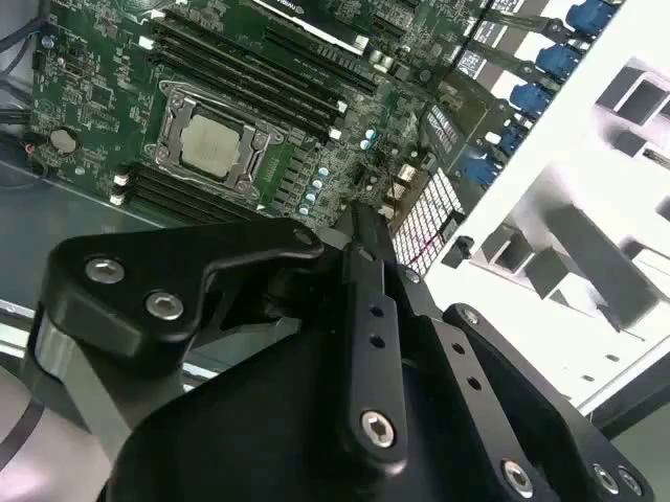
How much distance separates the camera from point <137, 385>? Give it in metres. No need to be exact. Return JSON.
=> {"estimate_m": 0.07}
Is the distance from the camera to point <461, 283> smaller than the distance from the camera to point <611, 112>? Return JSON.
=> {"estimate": false}
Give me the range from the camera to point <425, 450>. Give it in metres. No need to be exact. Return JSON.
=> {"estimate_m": 0.07}
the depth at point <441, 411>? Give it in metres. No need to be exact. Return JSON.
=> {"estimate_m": 0.08}
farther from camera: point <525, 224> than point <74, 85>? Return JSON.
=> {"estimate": true}
